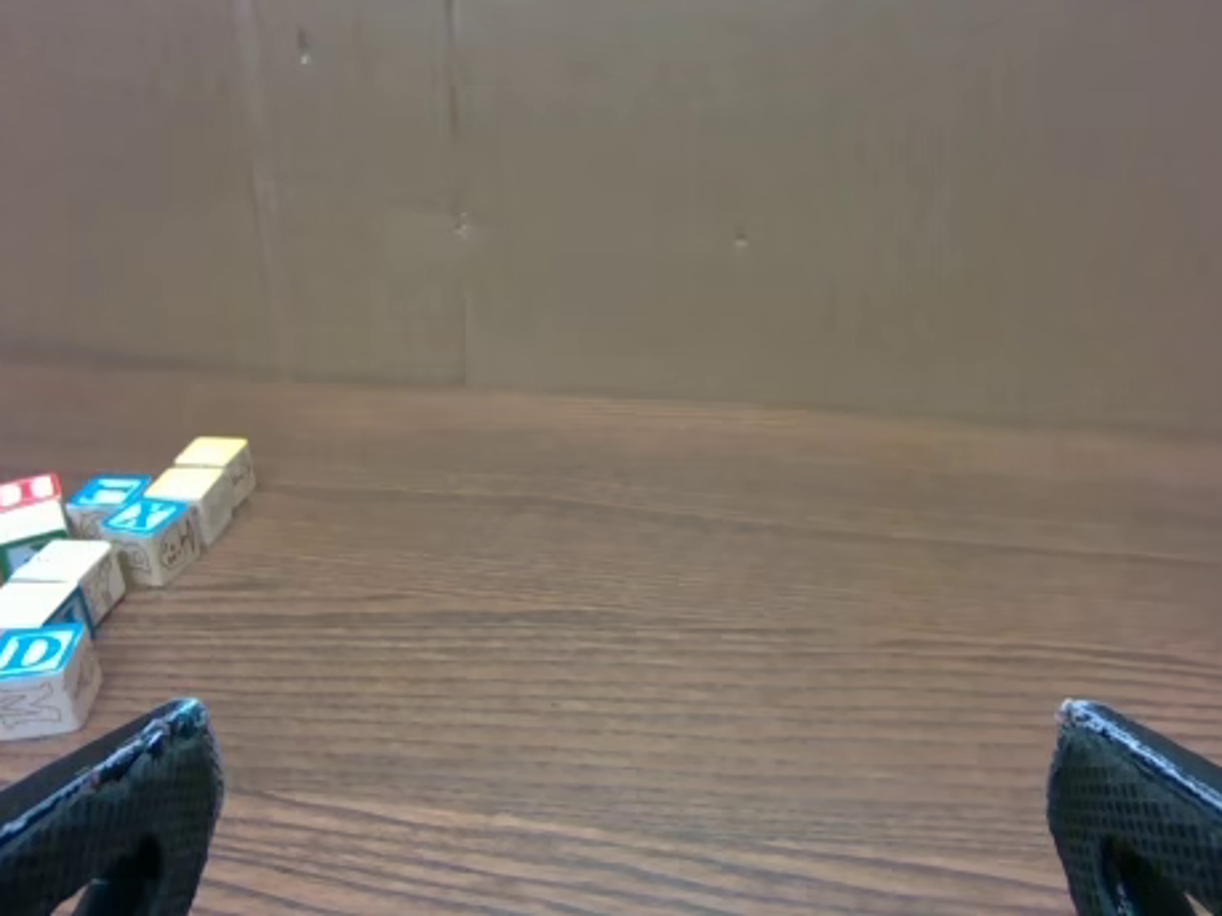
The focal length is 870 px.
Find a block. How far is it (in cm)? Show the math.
Location: (35, 677)
Opposite edges: (30, 630), (45, 733)
Apparent size = sqrt((45 - 30)**2 + (733 - 630)**2) = 104 px
True size ~ 4.0 cm
Distance from the camera = focal length * true size / apparent size = 870 * 4.0 / 104 = 33.5 cm
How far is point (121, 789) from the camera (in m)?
0.077
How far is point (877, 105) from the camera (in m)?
0.539
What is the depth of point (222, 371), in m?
0.664
